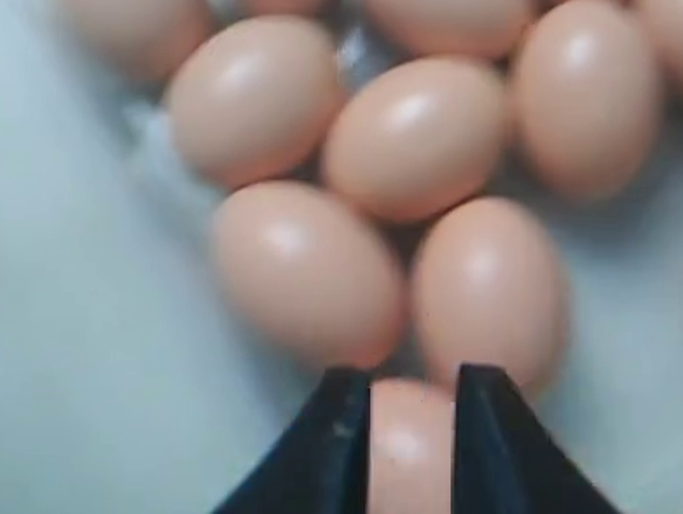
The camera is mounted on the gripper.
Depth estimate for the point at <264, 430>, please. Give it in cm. Roughly 26.3 cm from the viewpoint.
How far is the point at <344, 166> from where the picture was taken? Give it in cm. 22.8 cm or so.
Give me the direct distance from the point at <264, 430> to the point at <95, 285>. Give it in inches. It comes to 2.7 in.
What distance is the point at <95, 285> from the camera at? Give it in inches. Close to 10.7 in.
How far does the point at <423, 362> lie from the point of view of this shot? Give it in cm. Its depth is about 24.3 cm.
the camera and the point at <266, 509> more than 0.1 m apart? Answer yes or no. no
